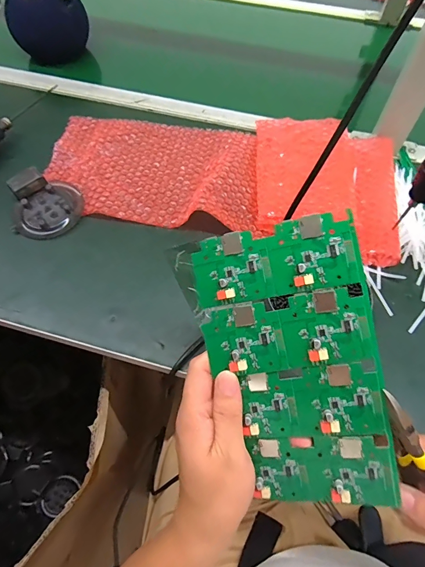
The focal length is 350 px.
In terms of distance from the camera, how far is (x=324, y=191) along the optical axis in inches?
17.49

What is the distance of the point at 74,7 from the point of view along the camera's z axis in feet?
2.00

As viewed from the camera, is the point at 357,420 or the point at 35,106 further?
the point at 35,106

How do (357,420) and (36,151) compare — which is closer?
(357,420)

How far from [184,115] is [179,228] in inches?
9.20

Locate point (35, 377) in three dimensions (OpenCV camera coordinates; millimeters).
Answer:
(-398, 212, 779)

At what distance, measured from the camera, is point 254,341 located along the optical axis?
10.26 inches

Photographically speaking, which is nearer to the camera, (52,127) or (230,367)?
(230,367)

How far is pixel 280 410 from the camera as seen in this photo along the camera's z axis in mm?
263

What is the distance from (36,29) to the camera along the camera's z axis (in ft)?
2.00

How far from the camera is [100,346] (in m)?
0.36

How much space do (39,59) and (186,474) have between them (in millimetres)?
742

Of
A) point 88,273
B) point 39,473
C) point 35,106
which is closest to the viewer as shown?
point 88,273

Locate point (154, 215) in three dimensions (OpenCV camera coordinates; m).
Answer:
(-0.076, -0.089, 0.449)

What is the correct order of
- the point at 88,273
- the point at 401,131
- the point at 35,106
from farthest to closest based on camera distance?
the point at 35,106, the point at 401,131, the point at 88,273

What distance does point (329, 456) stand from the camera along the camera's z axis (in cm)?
25.7

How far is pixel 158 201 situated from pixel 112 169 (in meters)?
0.09

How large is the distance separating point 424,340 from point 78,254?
417 mm

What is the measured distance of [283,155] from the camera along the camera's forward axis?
479 mm

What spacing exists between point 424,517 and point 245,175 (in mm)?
402

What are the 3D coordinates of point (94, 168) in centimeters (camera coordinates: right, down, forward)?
(-16.6, -16.1, 48.6)

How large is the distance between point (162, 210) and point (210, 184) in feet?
0.23

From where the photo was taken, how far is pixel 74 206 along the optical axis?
44.8cm
